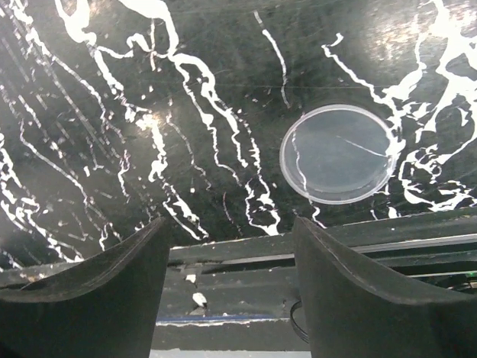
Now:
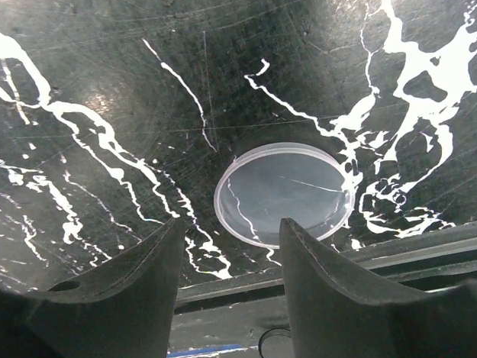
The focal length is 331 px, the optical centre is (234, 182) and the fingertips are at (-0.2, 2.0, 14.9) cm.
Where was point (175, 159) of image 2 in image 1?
[256, 110]
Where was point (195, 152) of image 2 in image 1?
[273, 106]
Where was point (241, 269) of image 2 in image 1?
[288, 227]
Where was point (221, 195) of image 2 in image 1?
[285, 148]
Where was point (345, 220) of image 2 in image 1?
[385, 185]
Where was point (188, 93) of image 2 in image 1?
[277, 56]
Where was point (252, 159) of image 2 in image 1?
[316, 116]
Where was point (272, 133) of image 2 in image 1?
[336, 95]
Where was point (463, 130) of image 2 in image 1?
out of view
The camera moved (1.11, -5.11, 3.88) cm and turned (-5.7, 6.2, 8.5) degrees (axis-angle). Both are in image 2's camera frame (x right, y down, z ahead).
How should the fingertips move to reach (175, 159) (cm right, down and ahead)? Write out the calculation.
Same point in image 1: (256, 110)
Lens distortion: small
Without the rotation = (256, 110) rotated by (5.7, -6.2, -8.5) degrees = (207, 75)
Shift in y = 75 - 159 = -84 px
Pixels from centre = 75 - 182 = -107 px
Depth = (focal length * move down - pixels from centre * move ahead) / shift = (331 * (-5.11) - (-107) * 3.88) / (-84) = (-1691.41 - (-415.16)) / (-84) = -1276.25 / (-84) = 15.2 cm
Right of the camera = (x - centre x) * depth / focal length = (175 - 234) * 15.2 / 331 = -2.7 cm
Down from the camera = (y - centre y) * depth / focal length = (159 - 182) * 15.2 / 331 = -1.1 cm
From the fingertips = (right, down, depth) - fingertips = (-2.7, -1.1, 15.2) - (-0.2, 2.0, 14.9) = (-2.5, -3.1, 0.3) cm
Would closing now pinch that exact spot? no
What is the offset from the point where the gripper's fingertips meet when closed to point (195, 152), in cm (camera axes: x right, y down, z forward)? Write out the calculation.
Same point in image 1: (273, 106)
Lens distortion: small
Without the rotation = (273, 106) rotated by (5.7, -6.2, -8.5) degrees = (223, 69)
Shift in y = 69 - 152 = -83 px
Pixels from centre = 69 - 182 = -113 px
Depth = (focal length * move down - pixels from centre * move ahead) / shift = (331 * (-5.11) - (-113) * 3.88) / (-83) = (-1691.41 - (-438.44)) / (-83) = -1252.97 / (-83) = 15.1 cm
Right of the camera = (x - centre x) * depth / focal length = (195 - 234) * 15.1 / 331 = -1.8 cm
Down from the camera = (y - centre y) * depth / focal length = (152 - 182) * 15.1 / 331 = -1.4 cm
From the fingertips = (right, down, depth) - fingertips = (-1.8, -1.4, 15.1) - (-0.2, 2.0, 14.9) = (-1.6, -3.4, 0.2) cm
Would closing now pinch that exact spot? no
